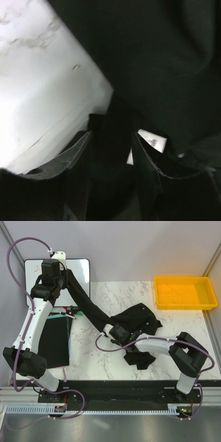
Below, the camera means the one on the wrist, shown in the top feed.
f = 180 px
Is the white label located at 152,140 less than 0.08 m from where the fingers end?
Yes.
